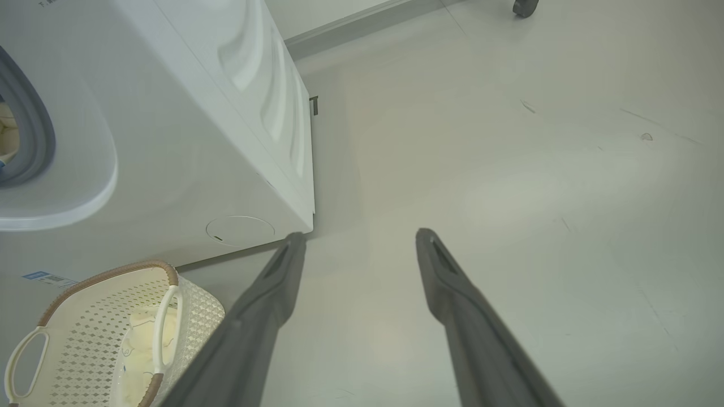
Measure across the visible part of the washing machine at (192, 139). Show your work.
Physical size ≈ 38.6 cm
Opposite edges: (56, 139), (311, 139)
Size in pixels = 311 − 56 = 255 px
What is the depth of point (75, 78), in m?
0.234
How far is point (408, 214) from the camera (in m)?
0.504
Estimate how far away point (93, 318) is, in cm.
48.0
